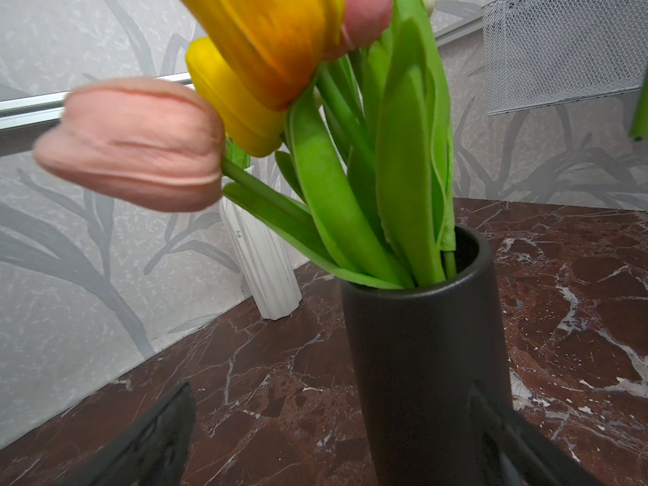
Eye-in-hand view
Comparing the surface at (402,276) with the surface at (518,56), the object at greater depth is the surface at (518,56).
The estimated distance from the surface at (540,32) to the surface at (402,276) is 64 cm.
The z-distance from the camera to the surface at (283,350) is 42 cm.
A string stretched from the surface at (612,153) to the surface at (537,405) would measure 53 cm.
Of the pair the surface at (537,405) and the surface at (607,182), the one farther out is the surface at (607,182).
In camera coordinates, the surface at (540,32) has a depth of 49 cm.
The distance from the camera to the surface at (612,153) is 51 cm.
